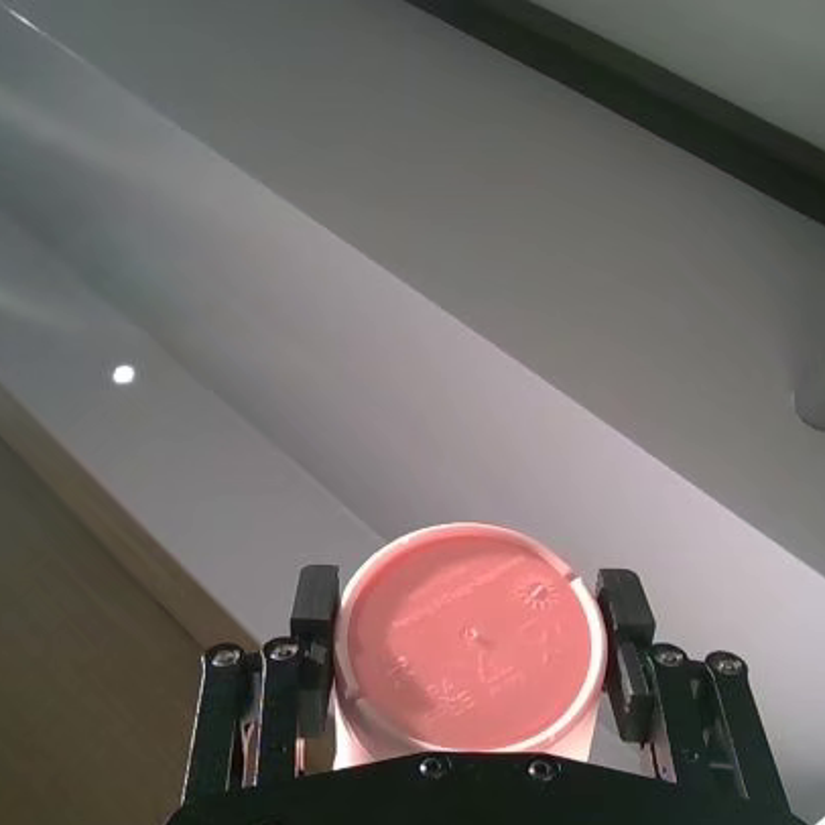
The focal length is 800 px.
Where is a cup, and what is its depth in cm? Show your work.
Location: (468, 671)
Edges: (336, 647), (606, 638)
Size in pixels = √((606 - 336)² + (647 - 638)²) = 270 px
Physical size ≈ 5.4 cm
Distance = focal length · physical size / size in pixels = 800 · 5.4 / 270 = 16.0 cm
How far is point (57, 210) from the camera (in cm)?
133.6
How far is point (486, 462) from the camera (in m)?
0.844
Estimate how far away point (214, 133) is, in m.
0.871
